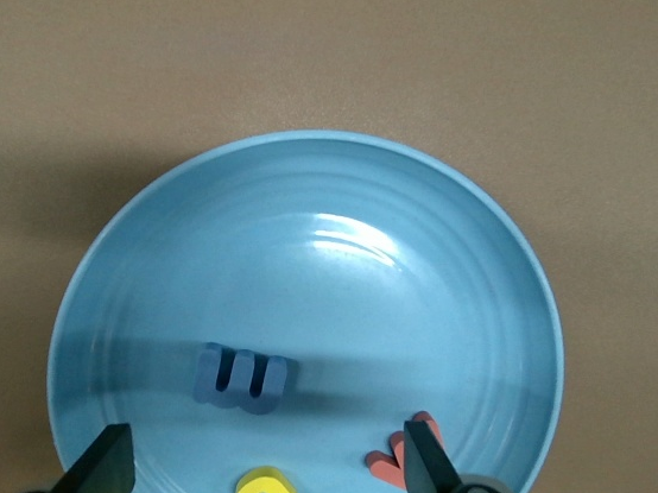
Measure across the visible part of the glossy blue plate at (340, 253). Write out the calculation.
Physical span ≈ 19.1 cm
Opposite edges: (54, 337), (561, 337)
Span in pixels = 561 − 54 = 507 px
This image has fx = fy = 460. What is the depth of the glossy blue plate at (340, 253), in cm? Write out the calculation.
Distance from the camera = focal length × physical span / span in pixels = 460 × 19.1 / 507 = 17.3 cm
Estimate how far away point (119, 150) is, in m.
0.18
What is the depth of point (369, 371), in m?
0.20
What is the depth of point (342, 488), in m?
0.21
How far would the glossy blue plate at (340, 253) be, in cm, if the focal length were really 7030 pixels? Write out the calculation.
Distance from the camera = focal length × physical span / span in pixels = 7030 × 19.1 / 507 = 264.8 cm
